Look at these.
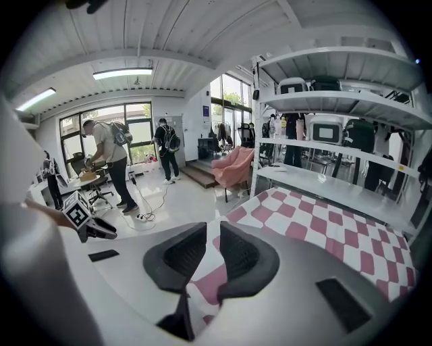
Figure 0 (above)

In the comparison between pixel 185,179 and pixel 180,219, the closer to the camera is pixel 180,219.
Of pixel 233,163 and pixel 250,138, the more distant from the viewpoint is pixel 250,138.
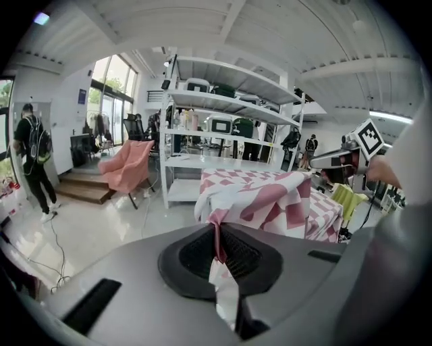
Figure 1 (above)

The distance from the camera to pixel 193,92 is 0.87m.
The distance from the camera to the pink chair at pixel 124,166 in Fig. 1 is 0.97m.
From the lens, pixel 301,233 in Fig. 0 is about 0.23m away.
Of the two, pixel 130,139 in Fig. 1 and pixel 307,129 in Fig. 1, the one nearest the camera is pixel 130,139 in Fig. 1.
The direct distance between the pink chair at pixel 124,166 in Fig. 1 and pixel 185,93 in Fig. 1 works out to 1.07m.
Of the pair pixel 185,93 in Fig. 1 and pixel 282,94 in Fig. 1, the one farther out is pixel 282,94 in Fig. 1.
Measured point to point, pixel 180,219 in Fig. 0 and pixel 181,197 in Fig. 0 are 0.59m apart.
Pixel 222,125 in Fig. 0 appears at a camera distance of 4.37m.
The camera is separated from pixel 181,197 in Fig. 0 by 1.82m.
